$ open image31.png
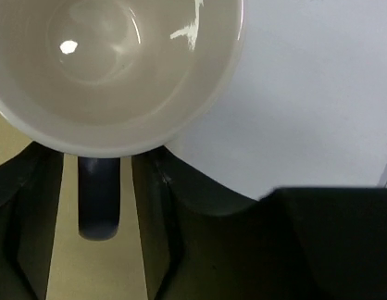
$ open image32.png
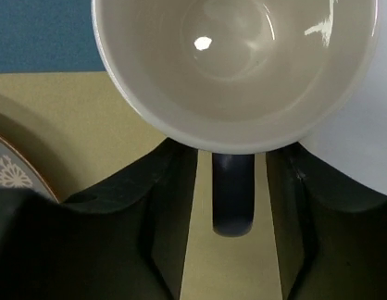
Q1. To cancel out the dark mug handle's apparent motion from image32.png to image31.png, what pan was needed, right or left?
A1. left

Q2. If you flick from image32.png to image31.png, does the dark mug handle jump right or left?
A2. left

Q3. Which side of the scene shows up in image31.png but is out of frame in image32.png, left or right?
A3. right

